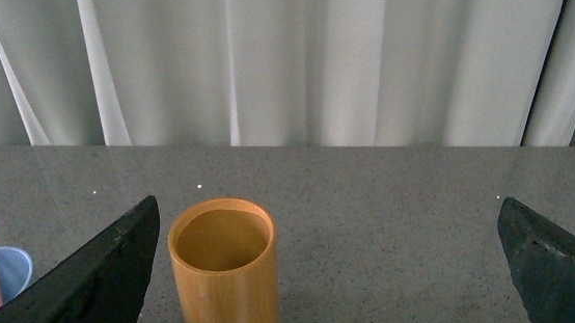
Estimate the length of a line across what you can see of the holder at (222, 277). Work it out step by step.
Physical span ≈ 7.3 cm
Edge pixels: (175, 280), (276, 277)
Apparent span = √((276 − 175)² + (280 − 277)²) = 101 px
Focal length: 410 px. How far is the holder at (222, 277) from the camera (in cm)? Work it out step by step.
Distance from the camera = focal length × physical span / apparent span = 410 × 7.3 / 101 = 29.6 cm
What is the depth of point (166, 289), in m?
0.414
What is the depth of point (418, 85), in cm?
59.7
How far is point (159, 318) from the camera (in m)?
0.386
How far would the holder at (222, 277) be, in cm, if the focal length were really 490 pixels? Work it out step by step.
Distance from the camera = focal length × physical span / apparent span = 490 × 7.3 / 101 = 35.4 cm
